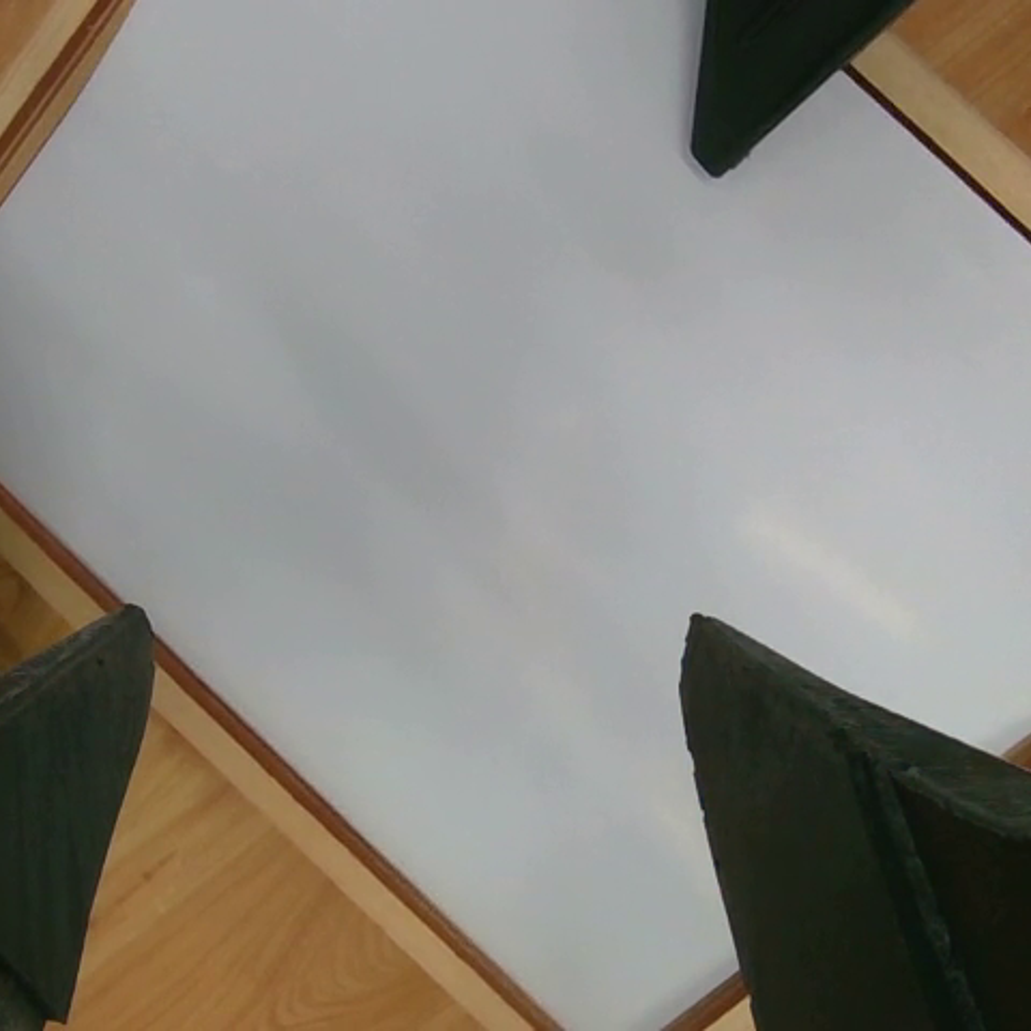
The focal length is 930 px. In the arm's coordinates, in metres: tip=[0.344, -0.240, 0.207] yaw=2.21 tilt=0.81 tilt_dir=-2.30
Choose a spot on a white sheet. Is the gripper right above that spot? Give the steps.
White sheet: at (452, 396)
Spot straight below the gripper: (526, 522)
Error right in the picture ≈ -0.027 m
Error up in the picture ≈ 0.045 m
Picture right, in the arm's axes = (cos(yaw), sin(yaw)) = (cos(2.21), sin(2.21)) = (-0.597, 0.803)
Picture up, in the arm's axes = (-sin(yaw), cos(yaw)) = (-0.803, -0.597)
Move = error right * picture right + error up * picture up = -0.027 * (-0.597, 0.803) + 0.045 * (-0.803, -0.597) = (-0.020, -0.049) m
New position = tip + move = (0.344, -0.240) + (-0.020, -0.049) = (0.324, -0.289) m
Distance to move = sqrt((-0.020)^2 + (-0.049)^2) = 0.053 m
Lined up (within 0.02 m)? 0.053 >= 0.02, so no
